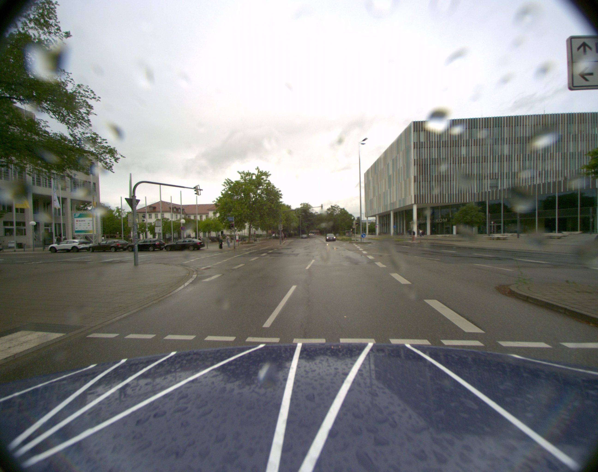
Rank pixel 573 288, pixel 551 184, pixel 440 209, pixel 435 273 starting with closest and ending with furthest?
pixel 573 288 → pixel 435 273 → pixel 551 184 → pixel 440 209

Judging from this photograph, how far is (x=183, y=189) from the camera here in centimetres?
1629

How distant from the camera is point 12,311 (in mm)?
4946

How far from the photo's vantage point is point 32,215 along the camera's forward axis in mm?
33756

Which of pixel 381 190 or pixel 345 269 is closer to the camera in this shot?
pixel 345 269

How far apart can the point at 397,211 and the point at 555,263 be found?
6481 cm

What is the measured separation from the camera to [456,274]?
7361 mm

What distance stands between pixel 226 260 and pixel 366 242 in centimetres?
2041

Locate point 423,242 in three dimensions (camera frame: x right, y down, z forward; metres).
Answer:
(17.14, 0.62, 29.29)

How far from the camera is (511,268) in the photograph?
8.23 meters

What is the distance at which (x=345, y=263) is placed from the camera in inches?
433

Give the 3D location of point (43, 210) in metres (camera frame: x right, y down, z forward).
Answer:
(-48.27, -5.13, 39.50)

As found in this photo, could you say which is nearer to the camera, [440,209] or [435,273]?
[435,273]

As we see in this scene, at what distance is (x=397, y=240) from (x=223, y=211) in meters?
29.4

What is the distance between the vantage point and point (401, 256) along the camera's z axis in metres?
13.0

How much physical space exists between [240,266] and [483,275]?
10686 mm

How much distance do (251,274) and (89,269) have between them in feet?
34.7

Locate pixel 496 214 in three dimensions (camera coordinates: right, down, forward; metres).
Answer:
(44.26, -5.42, 47.45)

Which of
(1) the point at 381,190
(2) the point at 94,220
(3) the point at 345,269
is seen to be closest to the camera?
(3) the point at 345,269

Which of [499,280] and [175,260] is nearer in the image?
[499,280]

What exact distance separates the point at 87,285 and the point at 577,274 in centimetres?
1686

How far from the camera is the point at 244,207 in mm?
29746

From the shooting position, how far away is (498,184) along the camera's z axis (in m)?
50.4
